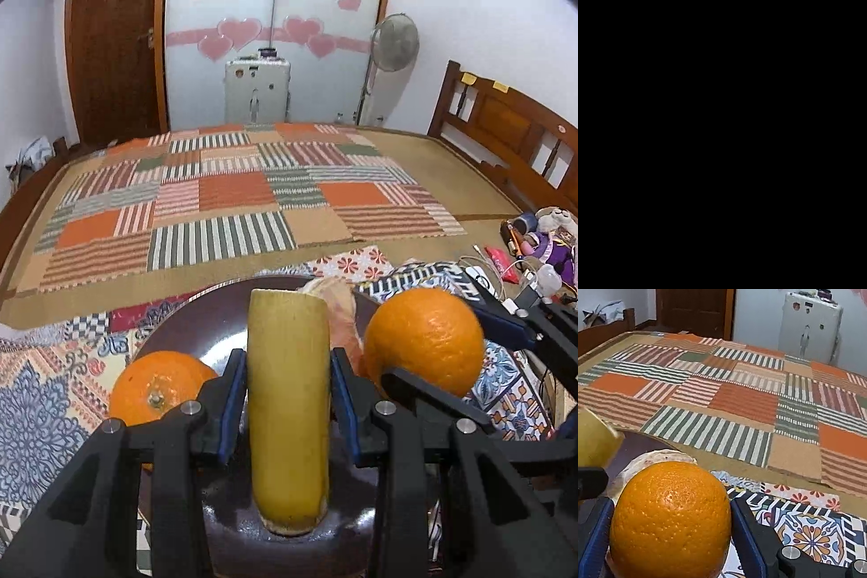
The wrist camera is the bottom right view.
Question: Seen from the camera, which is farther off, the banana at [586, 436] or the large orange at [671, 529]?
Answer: The banana

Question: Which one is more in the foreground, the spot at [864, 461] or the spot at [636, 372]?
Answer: The spot at [864, 461]

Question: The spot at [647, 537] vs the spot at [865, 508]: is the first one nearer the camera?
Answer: Yes

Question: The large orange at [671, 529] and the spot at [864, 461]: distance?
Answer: Roughly 61.8 centimetres

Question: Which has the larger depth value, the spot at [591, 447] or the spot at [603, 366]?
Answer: The spot at [603, 366]

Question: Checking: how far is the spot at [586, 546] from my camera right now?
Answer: Roughly 7.1 centimetres

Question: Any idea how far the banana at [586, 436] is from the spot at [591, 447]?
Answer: Roughly 0.7 centimetres

